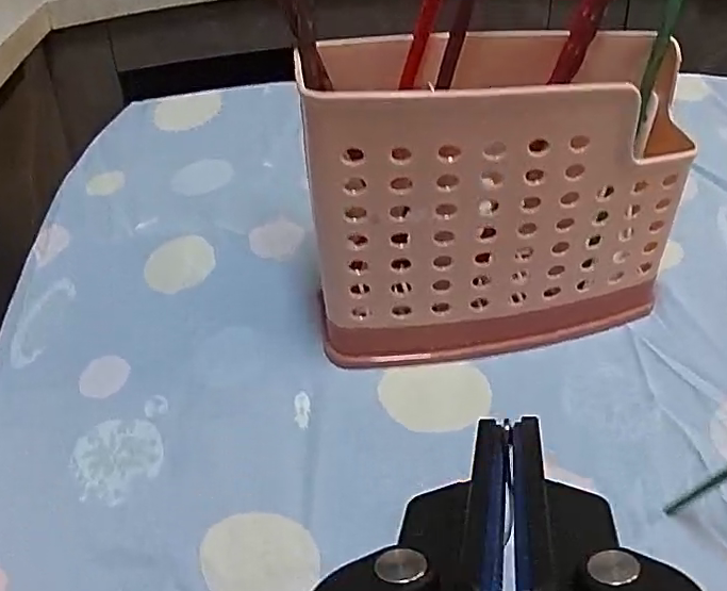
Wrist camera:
depth of point (259, 211) -> 17.0 inches
Looking at this photo, what's the depth of the pink plastic basket @ (497, 215)? -> 11.0 inches
what's the real distance the pink plastic basket @ (497, 215) to point (474, 42) -> 3.3 inches
I'd like the distance from the camera to point (474, 42). -> 11.3 inches
